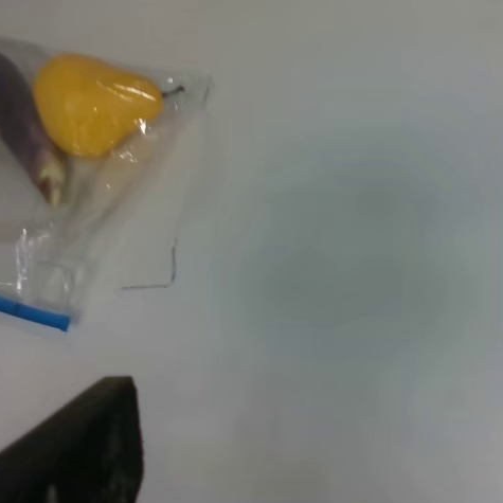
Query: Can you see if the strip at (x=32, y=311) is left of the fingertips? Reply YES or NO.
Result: YES
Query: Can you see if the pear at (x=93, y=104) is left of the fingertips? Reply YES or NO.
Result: YES
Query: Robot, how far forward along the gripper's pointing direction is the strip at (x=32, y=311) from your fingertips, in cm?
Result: 29.1 cm
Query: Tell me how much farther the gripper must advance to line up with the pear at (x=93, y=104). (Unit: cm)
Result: 39.1 cm
